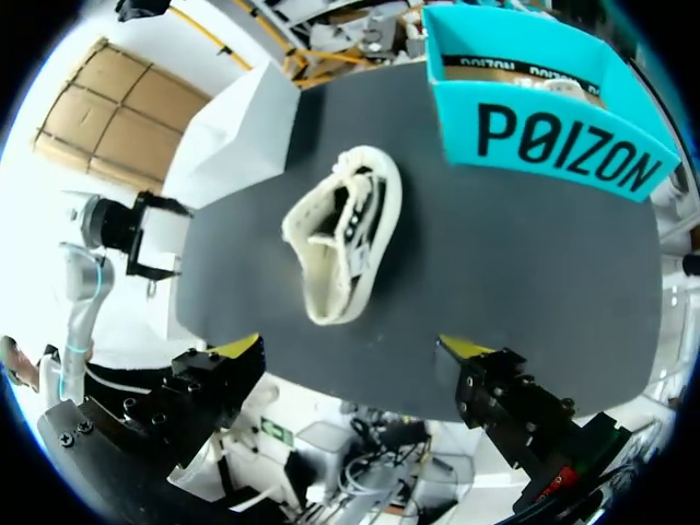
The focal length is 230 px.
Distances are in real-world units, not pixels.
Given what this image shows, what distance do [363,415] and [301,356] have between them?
0.748 m

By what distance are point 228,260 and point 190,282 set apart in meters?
0.201

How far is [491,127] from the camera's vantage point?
0.199m

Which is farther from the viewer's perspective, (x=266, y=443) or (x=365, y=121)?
(x=266, y=443)

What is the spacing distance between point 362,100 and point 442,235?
1.088ft

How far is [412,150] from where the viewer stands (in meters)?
0.331

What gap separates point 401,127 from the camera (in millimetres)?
345

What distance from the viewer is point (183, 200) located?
0.522 meters

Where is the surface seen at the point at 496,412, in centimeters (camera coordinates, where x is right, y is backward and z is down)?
(4.5, -5.0, 4.8)

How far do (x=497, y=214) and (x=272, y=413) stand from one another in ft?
5.219

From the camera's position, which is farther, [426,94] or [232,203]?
[232,203]

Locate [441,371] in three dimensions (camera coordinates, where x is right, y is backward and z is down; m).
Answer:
(0.045, -0.100, 0.056)

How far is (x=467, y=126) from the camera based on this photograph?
21.5 centimetres

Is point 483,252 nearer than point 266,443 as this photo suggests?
Yes

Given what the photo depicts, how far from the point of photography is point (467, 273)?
0.267 meters

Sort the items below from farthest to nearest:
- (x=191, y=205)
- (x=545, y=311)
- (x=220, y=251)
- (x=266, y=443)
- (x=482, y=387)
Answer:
(x=266, y=443) > (x=191, y=205) > (x=220, y=251) > (x=545, y=311) > (x=482, y=387)

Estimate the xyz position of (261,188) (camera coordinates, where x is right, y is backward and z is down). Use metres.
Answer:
(-0.194, -0.465, -0.153)

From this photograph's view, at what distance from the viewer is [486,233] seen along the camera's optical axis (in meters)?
0.265

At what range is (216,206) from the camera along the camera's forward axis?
1.782ft

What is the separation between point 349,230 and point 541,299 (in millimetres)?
257

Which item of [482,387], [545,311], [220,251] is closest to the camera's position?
[482,387]

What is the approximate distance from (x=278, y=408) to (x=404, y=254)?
55.26 inches

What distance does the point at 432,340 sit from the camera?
0.269 meters
